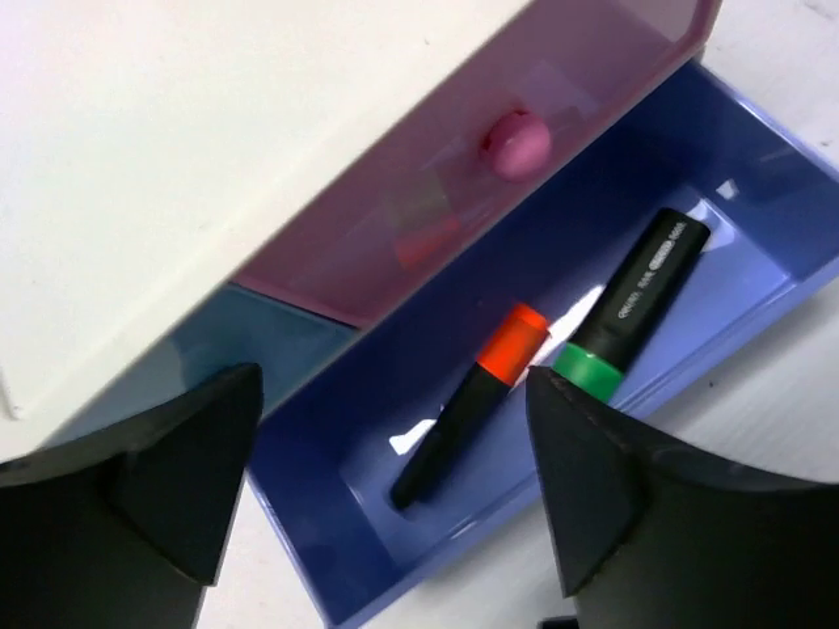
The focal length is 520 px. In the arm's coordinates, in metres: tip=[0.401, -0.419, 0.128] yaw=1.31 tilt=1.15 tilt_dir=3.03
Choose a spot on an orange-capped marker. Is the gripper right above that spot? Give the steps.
Orange-capped marker: at (472, 408)
Spot straight below the gripper: (462, 402)
Offset right in the picture ≈ 0.004 m
Offset up in the picture ≈ -0.002 m
Picture right, in the arm's axes = (cos(yaw), sin(yaw)) = (cos(1.31), sin(1.31)) = (0.258, 0.966)
Picture up, in the arm's axes = (-sin(yaw), cos(yaw)) = (-0.966, 0.258)
Move = offset right × picture right + offset up × picture up = 0.004 × (0.258, 0.966) + (-0.002) × (-0.966, 0.258) = (0.003, 0.003) m
New position = tip + move = (0.401, -0.419) + (0.003, 0.003) = (0.404, -0.416) m
Distance to move = √(0.003² + 0.003²) = 0.004 m
Lined up (within 0.02 m)? 0.004 < 0.02, so yes
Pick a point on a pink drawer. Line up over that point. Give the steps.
Pink drawer: at (433, 197)
Spot straight below the gripper: (462, 402)
Offset right in the picture ≈ 0.016 m, ignoring height (the point only appears left of the landing spot because of the viewpoint)
Offset up in the picture ≈ 0.050 m
Picture right, in the arm's axes = (cos(yaw), sin(yaw)) = (cos(1.31), sin(1.31)) = (0.258, 0.966)
Picture up, in the arm's axes = (-sin(yaw), cos(yaw)) = (-0.966, 0.258)
Move = offset right × picture right + offset up × picture up = 0.016 × (0.258, 0.966) + 0.050 × (-0.966, 0.258) = (-0.044, 0.028) m
New position = tip + move = (0.401, -0.419) + (-0.044, 0.028) = (0.357, -0.391) m
Distance to move = √((-0.044)² + 0.028²) = 0.052 m
Lined up before the move (within 0.02 m)? 0.052 ≥ 0.02, so no
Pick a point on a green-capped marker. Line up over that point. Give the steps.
Green-capped marker: at (629, 308)
Spot straight below the gripper: (462, 402)
Offset right in the picture ≈ 0.074 m
Offset up in the picture ≈ 0.037 m
Picture right, in the arm's axes = (cos(yaw), sin(yaw)) = (cos(1.31), sin(1.31)) = (0.258, 0.966)
Picture up, in the arm's axes = (-sin(yaw), cos(yaw)) = (-0.966, 0.258)
Move = offset right × picture right + offset up × picture up = 0.074 × (0.258, 0.966) + 0.037 × (-0.966, 0.258) = (-0.017, 0.081) m
New position = tip + move = (0.401, -0.419) + (-0.017, 0.081) = (0.384, -0.338) m
Distance to move = √((-0.017)² + 0.081²) = 0.083 m
Lined up before the move (within 0.02 m)? 0.083 ≥ 0.02, so no
